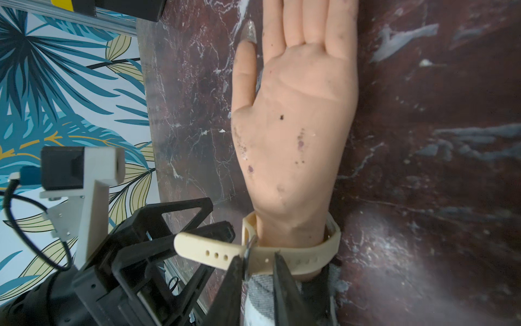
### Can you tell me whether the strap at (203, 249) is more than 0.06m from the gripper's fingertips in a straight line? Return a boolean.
False

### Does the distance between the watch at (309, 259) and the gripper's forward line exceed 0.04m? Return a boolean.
False

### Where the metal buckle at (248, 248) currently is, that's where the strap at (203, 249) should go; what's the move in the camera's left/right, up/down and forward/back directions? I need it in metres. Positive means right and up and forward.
(0.024, 0.002, -0.004)

